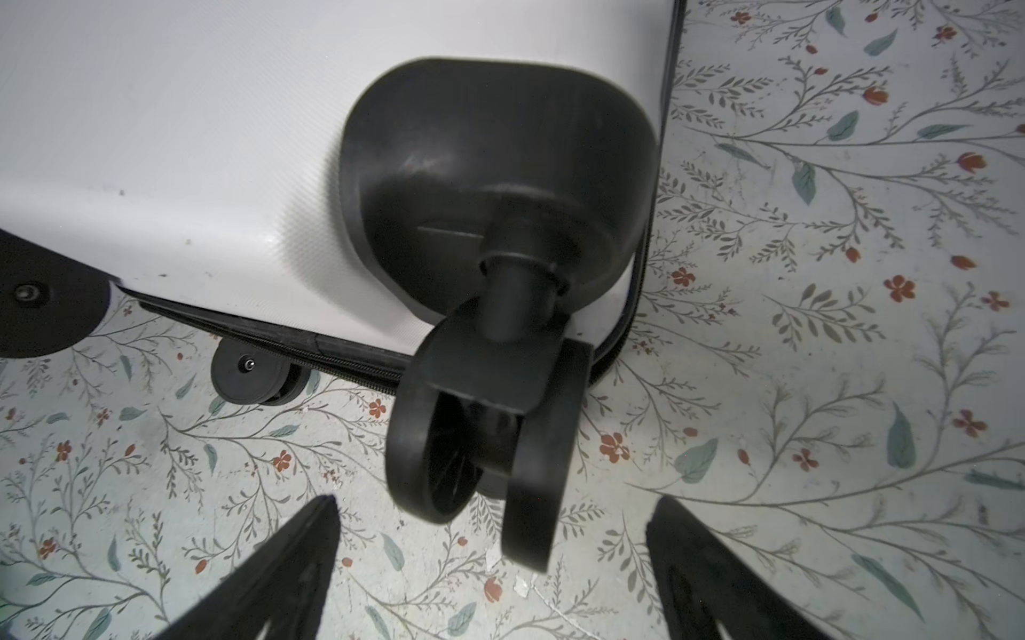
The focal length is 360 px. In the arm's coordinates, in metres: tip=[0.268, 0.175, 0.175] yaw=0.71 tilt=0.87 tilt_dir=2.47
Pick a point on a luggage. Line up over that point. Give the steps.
Luggage: pixel (194, 138)
Spot straight below the gripper: (544, 486)
Offset right in the image ≈ -0.070 m
Offset up in the image ≈ 0.089 m
Image right, in the arm's axes = (cos(yaw), sin(yaw)) = (cos(0.71), sin(0.71)) = (0.758, 0.652)
Image up, in the arm's axes = (-sin(yaw), cos(yaw)) = (-0.652, 0.758)
Move = offset right × image right + offset up × image up = -0.070 × (0.758, 0.652) + 0.089 × (-0.652, 0.758) = (-0.111, 0.022) m
Target = tip + move = (0.268, 0.175) + (-0.111, 0.022) = (0.157, 0.197) m
Length of the move = √((-0.111)² + 0.022²) = 0.113 m
Lined up to begin with (within 0.02 m)? 0.113 ≥ 0.02, so no
